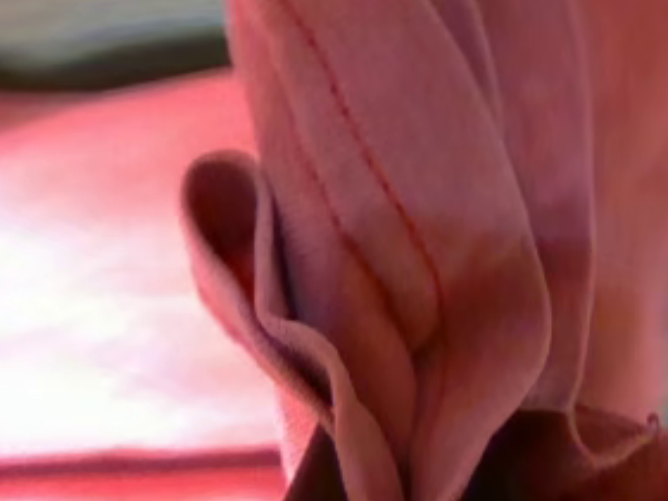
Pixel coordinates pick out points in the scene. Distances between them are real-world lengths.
The straight-line distance between pixel (53, 77) and pixel (398, 214) is 10.1 cm.
Pixel (55, 430) appears at a camera distance of 18.1 cm.
In terms of distance to the camera, between pixel (53, 77) and pixel (398, 214) the larger belongs to pixel (53, 77).
In camera coordinates, pixel (131, 473) has a depth of 18.3 cm.
